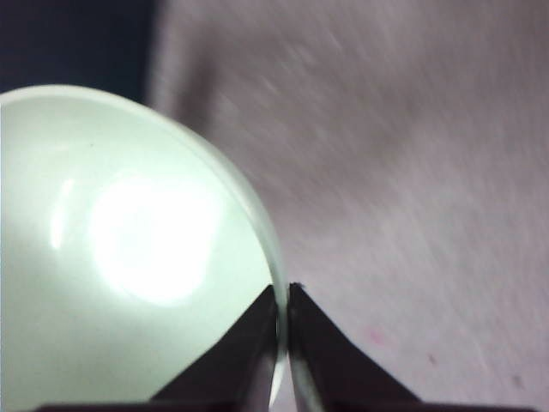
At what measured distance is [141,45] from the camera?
23.7 cm

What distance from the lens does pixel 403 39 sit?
8.81 inches

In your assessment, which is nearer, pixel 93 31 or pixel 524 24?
pixel 524 24

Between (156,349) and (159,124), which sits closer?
(159,124)

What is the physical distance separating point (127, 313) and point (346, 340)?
0.381 feet

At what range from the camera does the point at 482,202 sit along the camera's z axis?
0.762 ft

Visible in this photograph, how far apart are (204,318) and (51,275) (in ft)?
0.22

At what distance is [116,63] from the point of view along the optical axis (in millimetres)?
241

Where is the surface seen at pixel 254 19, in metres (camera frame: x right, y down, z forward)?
(-0.016, -0.110, 0.231)

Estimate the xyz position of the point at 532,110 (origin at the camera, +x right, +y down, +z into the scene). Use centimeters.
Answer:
(14.3, -5.4, 22.2)

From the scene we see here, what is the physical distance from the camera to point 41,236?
157 mm

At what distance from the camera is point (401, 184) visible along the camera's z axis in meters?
0.24

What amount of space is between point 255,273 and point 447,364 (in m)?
0.17

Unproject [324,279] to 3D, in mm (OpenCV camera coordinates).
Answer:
(28, 48, 251)

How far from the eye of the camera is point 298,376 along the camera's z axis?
9.7 centimetres

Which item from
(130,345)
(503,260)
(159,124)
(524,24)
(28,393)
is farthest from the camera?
(503,260)

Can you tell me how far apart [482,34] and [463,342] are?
184 millimetres

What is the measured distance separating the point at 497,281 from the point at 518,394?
0.08 metres

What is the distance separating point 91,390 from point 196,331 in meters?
0.04

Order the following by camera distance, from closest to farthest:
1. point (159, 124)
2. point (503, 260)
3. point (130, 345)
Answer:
point (159, 124), point (130, 345), point (503, 260)

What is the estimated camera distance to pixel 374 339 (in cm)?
25.2

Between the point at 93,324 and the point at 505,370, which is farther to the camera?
the point at 505,370

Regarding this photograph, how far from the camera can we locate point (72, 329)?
161 mm
